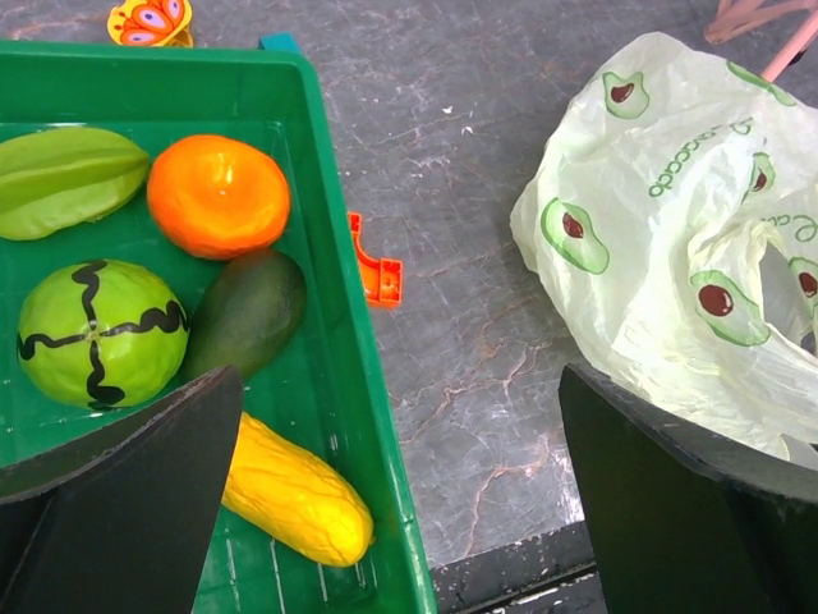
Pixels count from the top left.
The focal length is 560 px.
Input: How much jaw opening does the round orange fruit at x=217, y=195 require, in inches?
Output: 3.2 in
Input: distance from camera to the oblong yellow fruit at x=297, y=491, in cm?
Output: 29.9 cm
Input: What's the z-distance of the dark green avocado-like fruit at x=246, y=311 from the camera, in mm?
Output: 314 mm
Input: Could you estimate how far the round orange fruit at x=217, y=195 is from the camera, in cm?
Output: 32.5 cm
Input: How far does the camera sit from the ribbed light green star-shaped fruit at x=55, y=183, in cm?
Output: 31.0 cm
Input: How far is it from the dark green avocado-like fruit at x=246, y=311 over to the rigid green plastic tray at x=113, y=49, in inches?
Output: 7.1 in
